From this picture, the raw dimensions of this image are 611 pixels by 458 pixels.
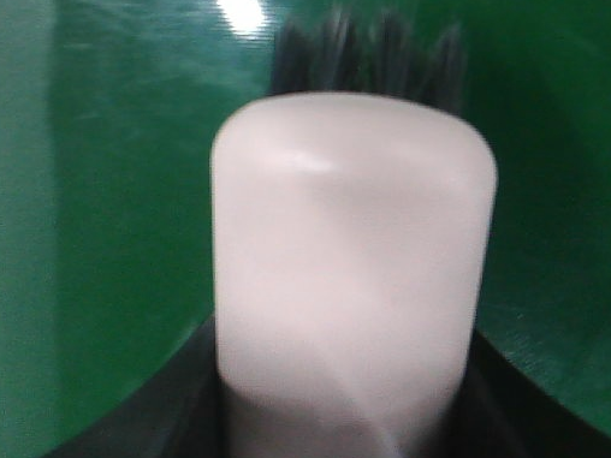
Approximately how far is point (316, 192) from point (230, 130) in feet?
0.06

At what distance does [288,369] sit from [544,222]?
11.1cm

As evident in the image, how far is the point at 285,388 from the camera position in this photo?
0.307 feet

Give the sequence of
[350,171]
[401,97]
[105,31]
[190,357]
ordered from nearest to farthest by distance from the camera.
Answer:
[350,171]
[190,357]
[401,97]
[105,31]

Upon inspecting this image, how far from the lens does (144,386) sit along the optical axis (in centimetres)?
9.3

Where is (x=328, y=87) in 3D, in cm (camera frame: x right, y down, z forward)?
(0.6, -3.5, 14.5)

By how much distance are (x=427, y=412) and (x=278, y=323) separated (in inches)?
1.13

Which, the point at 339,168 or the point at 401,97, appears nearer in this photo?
the point at 339,168

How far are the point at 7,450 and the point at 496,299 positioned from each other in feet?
0.64

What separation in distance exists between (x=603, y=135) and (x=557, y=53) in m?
0.03

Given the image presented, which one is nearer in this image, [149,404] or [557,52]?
[149,404]

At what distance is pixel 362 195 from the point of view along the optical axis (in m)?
0.08

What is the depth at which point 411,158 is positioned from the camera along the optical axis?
81mm

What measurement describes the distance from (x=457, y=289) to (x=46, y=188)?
5.94 inches

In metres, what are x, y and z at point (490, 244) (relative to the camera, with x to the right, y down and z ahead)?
(0.056, 0.005, 0.179)

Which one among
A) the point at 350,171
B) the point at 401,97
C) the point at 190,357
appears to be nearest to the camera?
the point at 350,171

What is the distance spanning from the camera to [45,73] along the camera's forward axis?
18.1cm

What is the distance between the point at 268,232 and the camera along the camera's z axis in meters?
0.09

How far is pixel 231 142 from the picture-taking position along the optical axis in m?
0.09

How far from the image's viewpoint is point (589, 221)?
17.1 cm

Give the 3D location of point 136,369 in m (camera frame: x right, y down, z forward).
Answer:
(-0.059, 0.050, 0.217)

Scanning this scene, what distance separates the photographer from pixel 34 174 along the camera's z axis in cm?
19.4

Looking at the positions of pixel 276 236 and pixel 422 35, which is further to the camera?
pixel 422 35
